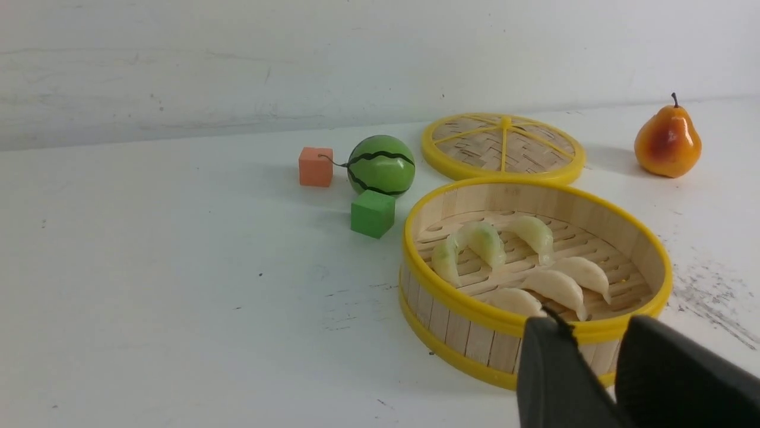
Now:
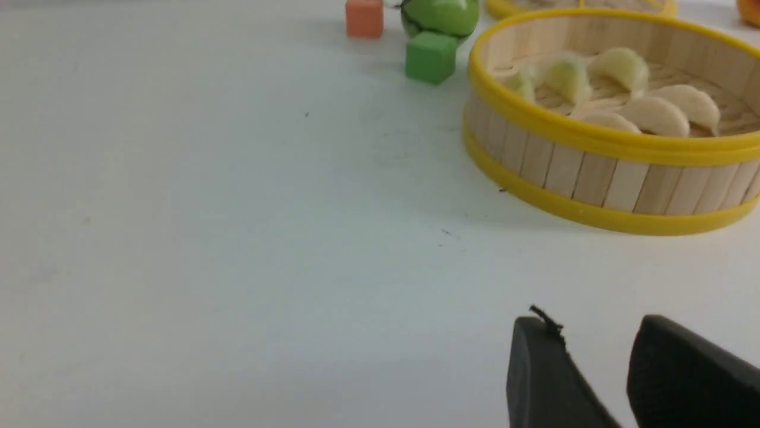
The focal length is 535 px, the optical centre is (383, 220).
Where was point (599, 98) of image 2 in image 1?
[512, 260]
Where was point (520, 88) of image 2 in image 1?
[445, 259]
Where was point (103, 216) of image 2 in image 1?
[70, 394]
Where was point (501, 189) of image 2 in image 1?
[430, 352]
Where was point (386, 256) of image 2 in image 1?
out of view
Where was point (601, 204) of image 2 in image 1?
[511, 372]
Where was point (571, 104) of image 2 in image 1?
[489, 268]
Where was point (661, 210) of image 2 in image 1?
hidden
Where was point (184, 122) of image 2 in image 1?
[147, 284]
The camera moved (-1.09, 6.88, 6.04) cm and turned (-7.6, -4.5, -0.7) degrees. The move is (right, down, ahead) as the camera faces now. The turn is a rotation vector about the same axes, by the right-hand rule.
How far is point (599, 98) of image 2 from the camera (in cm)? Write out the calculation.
Match in image 1: (512, 260)
Lens distortion: small
Corrected for the turn = (512, 260) rotated by (7.6, 4.5, 0.7) degrees = (557, 191)
Disparity in y = 191 − 98 = 93 px
Pixels from centre = 191 − 220 = -29 px
Depth = (focal length × move down − pixels from centre × move ahead) / disparity = (535 × 6.88 − (-29) × 6.04) / 93 = (3680.8 − (-175.16)) / 93 = 3855.96 / 93 = 41.5 cm
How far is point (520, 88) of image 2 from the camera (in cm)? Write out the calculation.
Match in image 1: (445, 259)
Lens distortion: small
Corrected for the turn = (445, 259) rotated by (7.6, 4.5, 0.7) degrees = (488, 189)
Disparity in y = 189 − 88 = 101 px
Pixels from centre = 189 − 220 = -31 px
Depth = (focal length × move down − pixels from centre × move ahead) / disparity = (535 × 6.88 − (-31) × 6.04) / 101 = (3680.8 − (-187.24)) / 101 = 3868.04 / 101 = 38.3 cm
